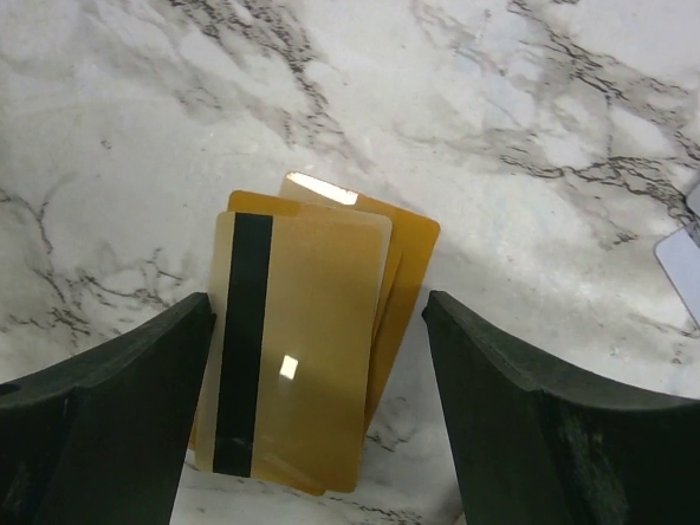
If the picture were reflected across its vertical centre line, is the gold card at (295, 282) then to the right or left of the pale silver card at (688, 267)? -> right
I want to add a text label beside the pale silver card at (688, 267) on its side away from the gripper. Should it go to the right or left of the pale silver card at (688, 267)? -> right
